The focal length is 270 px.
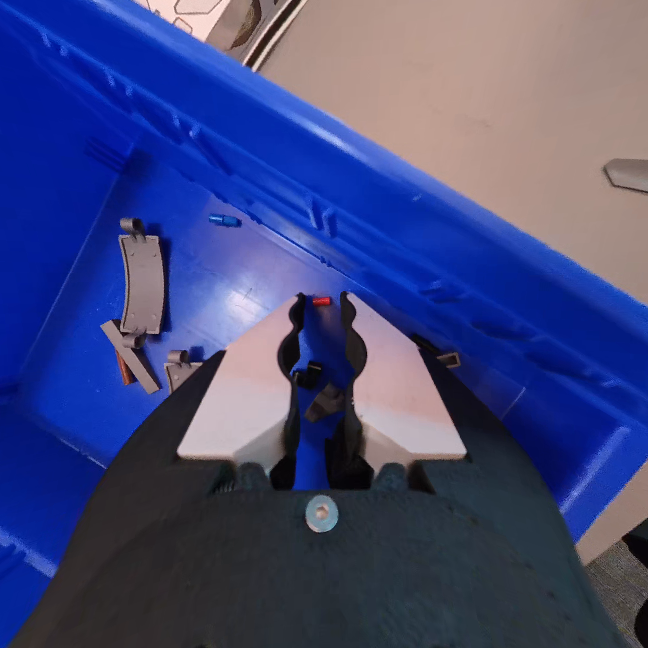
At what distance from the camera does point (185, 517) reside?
0.049 m

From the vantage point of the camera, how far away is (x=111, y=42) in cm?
6.3

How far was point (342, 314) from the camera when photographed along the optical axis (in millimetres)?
126

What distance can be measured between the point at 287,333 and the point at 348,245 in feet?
0.132

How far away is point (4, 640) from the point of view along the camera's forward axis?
0.104 m

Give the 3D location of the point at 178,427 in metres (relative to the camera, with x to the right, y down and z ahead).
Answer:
(-0.037, 0.026, 0.068)

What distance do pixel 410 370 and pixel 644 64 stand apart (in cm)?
20.2

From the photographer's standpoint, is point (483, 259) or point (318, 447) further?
point (318, 447)

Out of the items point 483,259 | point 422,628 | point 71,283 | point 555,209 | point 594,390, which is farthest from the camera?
point 71,283

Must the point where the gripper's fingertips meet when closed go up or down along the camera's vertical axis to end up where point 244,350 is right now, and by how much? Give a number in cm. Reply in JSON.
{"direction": "down", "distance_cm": 2.5}

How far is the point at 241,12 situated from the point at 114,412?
24.2cm

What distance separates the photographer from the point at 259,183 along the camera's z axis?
9.6 cm

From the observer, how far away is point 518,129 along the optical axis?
0.468ft

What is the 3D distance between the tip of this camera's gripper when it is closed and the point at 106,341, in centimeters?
13.7

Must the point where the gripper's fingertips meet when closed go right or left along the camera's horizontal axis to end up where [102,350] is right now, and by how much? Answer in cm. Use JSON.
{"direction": "left", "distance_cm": 13.7}

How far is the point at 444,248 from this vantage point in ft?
0.214

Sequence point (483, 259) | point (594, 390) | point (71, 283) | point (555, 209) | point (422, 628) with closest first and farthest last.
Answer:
point (422, 628), point (483, 259), point (594, 390), point (555, 209), point (71, 283)

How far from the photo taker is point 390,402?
0.075 meters

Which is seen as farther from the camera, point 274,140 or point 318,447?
point 318,447

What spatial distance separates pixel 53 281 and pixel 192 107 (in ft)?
0.514

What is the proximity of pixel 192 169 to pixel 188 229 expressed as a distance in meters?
0.038

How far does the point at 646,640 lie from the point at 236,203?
47.0 centimetres

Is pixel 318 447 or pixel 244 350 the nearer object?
pixel 244 350

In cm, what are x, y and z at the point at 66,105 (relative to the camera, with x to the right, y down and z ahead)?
(-11.4, -9.7, 12.1)

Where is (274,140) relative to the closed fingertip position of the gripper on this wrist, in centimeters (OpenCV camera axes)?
(-1.2, -2.7, -8.8)

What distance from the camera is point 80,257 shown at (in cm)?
16.4

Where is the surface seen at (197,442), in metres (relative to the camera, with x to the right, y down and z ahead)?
(-0.030, 0.028, 0.065)
